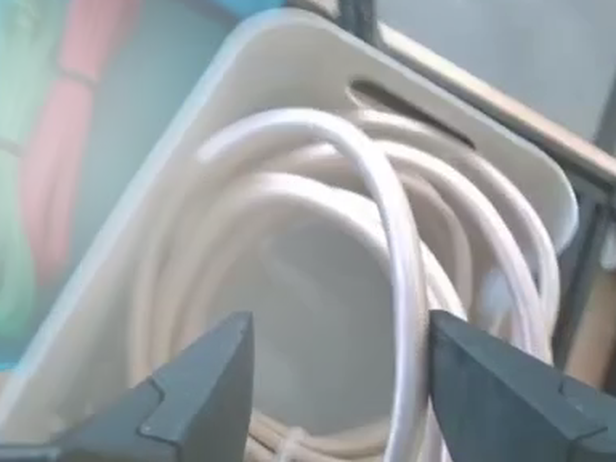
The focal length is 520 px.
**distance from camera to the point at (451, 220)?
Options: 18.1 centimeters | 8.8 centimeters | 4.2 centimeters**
18.1 centimeters

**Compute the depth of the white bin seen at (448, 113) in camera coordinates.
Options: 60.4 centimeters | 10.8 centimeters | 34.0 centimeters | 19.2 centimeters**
19.2 centimeters

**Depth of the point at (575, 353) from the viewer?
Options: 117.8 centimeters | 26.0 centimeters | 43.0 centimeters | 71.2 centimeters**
26.0 centimeters

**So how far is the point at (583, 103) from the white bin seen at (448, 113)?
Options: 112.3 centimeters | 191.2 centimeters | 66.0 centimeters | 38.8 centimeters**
112.3 centimeters

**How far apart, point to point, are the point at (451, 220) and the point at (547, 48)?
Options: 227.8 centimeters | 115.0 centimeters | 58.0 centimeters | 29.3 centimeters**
115.0 centimeters

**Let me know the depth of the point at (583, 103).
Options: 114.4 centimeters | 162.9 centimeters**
114.4 centimeters

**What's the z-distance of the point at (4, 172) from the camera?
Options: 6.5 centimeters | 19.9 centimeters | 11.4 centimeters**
19.9 centimeters

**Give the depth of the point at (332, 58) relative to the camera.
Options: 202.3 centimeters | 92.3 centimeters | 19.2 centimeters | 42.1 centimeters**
19.2 centimeters

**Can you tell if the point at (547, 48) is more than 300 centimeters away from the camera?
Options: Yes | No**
No

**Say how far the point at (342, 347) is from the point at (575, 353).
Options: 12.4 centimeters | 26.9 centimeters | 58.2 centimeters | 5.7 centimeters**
12.4 centimeters

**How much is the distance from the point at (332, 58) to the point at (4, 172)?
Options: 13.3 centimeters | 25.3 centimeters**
13.3 centimeters

